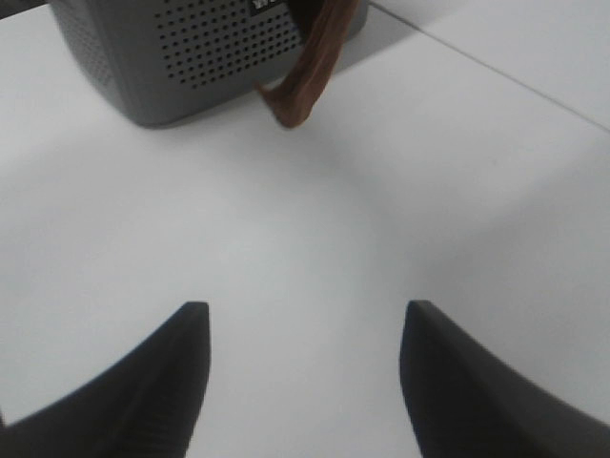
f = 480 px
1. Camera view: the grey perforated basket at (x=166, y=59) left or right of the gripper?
For the grey perforated basket at (x=166, y=59), it's left.
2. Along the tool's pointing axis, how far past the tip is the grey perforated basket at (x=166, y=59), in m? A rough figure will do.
The grey perforated basket at (x=166, y=59): 0.31 meters.
